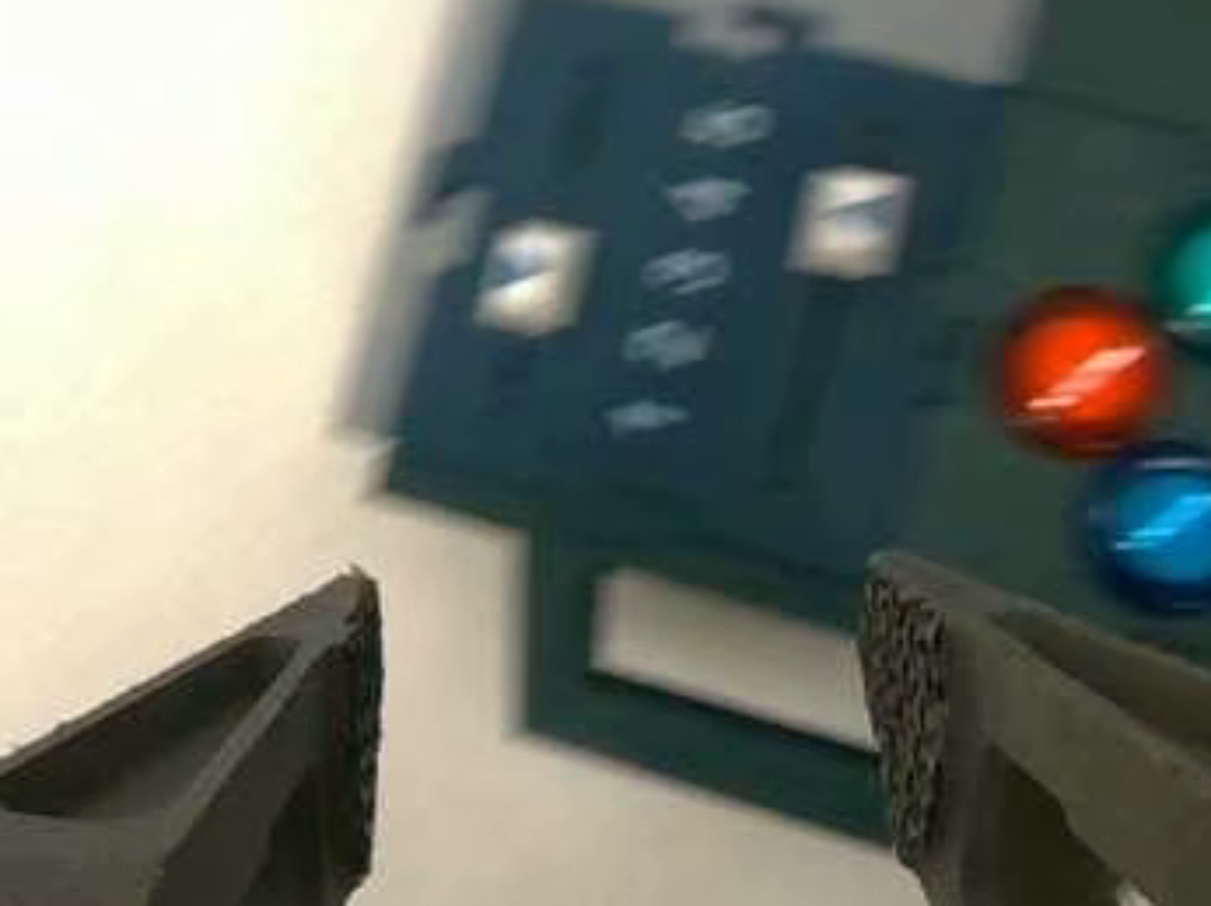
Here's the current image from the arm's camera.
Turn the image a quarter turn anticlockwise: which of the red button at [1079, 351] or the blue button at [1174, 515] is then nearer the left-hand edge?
the red button
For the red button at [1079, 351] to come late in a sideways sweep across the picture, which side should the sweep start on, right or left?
left
